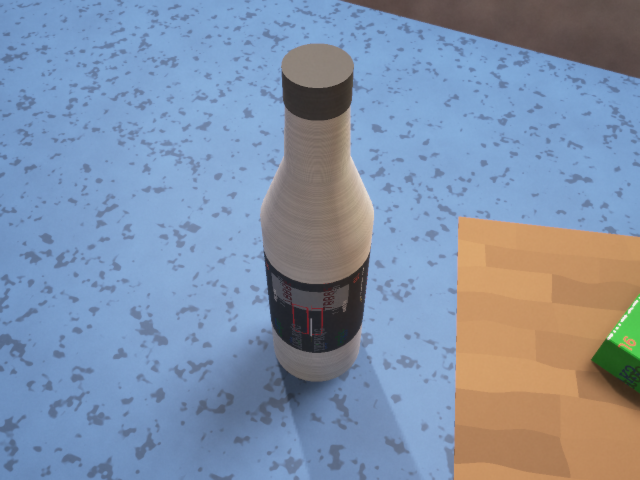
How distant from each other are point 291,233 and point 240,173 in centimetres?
24.3

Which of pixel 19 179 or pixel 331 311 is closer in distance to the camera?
pixel 331 311

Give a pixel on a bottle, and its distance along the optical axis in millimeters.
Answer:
[317, 220], 307 millimeters

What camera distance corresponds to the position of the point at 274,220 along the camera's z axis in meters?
0.32

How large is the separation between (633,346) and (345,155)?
246mm

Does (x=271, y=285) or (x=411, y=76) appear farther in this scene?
(x=411, y=76)

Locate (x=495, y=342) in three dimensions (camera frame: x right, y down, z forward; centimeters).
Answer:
(12.2, 7.1, 44.5)

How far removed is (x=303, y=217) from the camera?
1.008ft

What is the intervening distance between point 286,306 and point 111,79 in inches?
14.68

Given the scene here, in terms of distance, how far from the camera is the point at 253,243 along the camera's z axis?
49.9cm

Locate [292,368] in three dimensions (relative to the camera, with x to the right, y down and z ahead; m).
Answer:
(-0.018, 0.085, 0.422)

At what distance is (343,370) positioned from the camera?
0.43 metres

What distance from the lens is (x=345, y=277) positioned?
339 mm

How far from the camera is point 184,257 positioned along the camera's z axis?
1.608ft

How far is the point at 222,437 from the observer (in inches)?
15.86

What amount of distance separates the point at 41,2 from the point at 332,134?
0.57 meters

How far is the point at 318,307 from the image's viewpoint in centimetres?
35.4

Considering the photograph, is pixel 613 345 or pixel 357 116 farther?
pixel 357 116
